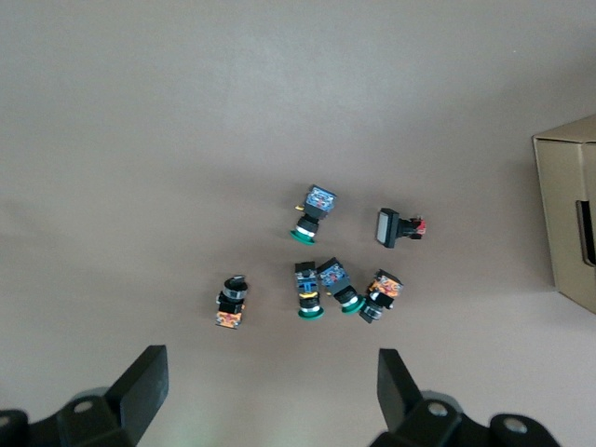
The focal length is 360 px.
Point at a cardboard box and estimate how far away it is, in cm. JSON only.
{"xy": [565, 149], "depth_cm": 43.4}
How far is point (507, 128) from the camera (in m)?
0.485
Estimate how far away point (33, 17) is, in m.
0.442
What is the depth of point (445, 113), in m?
0.479
